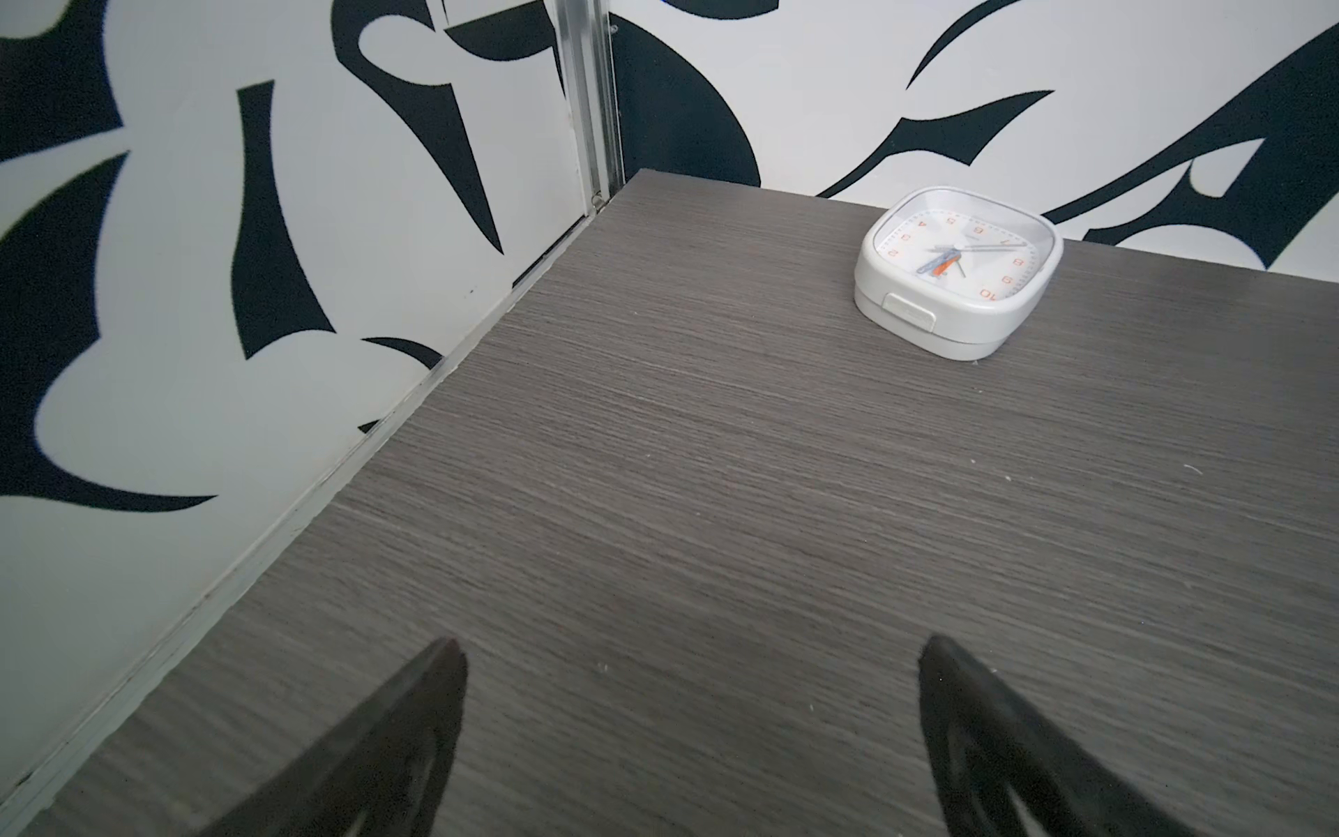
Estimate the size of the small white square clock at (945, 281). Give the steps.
Real size ≈ 9.7 cm
Opposite edges: (914, 344), (987, 198)
Size in pixels = sqrt((987 - 914)^2 + (344 - 198)^2) = 163 px
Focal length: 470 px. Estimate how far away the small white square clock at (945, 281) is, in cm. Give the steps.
Depth = focal length * real size / size in pixels = 470 * 9.7 / 163 = 28.0 cm
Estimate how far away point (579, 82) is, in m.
0.39
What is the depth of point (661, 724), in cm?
15.3
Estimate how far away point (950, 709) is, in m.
0.08
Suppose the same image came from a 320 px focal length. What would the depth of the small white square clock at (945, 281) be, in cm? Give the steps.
Depth = focal length * real size / size in pixels = 320 * 9.7 / 163 = 19.0 cm
